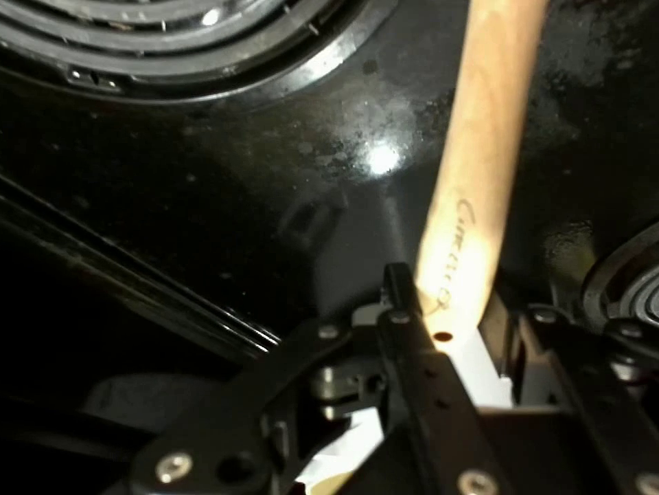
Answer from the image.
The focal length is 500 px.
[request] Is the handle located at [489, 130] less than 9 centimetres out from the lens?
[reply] no
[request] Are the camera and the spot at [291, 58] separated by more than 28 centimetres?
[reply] no
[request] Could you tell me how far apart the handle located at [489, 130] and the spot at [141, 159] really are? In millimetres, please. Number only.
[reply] 185
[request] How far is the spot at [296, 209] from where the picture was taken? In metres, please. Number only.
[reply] 0.300
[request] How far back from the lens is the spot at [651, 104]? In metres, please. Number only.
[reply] 0.236
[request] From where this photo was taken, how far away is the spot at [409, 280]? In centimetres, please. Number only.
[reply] 15.0
